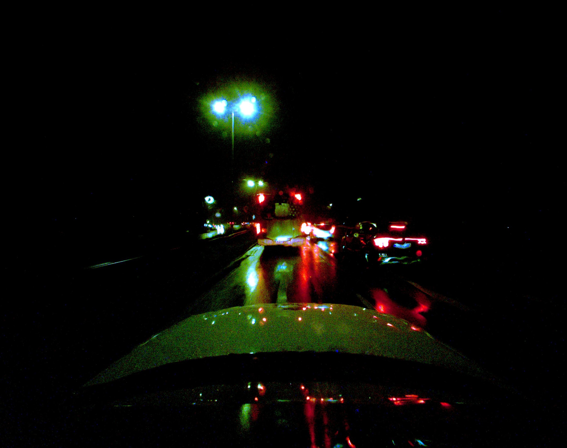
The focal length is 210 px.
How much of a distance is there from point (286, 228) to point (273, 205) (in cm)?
135

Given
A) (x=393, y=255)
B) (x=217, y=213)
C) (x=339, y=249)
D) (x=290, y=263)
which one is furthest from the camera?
(x=217, y=213)

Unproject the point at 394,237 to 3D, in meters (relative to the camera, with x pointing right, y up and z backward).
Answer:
(3.06, -0.40, -6.07)

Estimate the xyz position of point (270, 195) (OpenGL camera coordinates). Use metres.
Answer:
(-0.86, 1.38, -10.92)

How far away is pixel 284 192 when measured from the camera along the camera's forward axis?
36.0ft

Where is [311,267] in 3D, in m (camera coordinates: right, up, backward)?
(0.82, -1.53, -7.31)

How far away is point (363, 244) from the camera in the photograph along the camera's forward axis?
22.6 feet

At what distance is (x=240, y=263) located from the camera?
326 inches

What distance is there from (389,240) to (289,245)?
5.61 meters

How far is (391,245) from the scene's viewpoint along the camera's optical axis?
6079 mm

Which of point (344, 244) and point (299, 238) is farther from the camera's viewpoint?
point (299, 238)

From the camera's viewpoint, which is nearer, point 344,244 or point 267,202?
point 344,244

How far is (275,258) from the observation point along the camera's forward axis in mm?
10915

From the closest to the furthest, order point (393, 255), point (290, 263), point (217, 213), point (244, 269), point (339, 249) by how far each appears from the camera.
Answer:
point (393, 255) → point (244, 269) → point (290, 263) → point (339, 249) → point (217, 213)

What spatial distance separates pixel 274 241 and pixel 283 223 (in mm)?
1049

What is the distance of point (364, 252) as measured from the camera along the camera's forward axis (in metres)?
6.99

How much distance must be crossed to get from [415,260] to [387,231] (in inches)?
42.0

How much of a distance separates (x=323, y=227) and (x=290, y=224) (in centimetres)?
784

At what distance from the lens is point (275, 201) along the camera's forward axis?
35.7 feet

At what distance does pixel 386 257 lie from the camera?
19.8ft

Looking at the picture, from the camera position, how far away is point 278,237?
10908mm

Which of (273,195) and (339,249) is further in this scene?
(339,249)

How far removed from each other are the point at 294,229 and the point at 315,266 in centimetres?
382
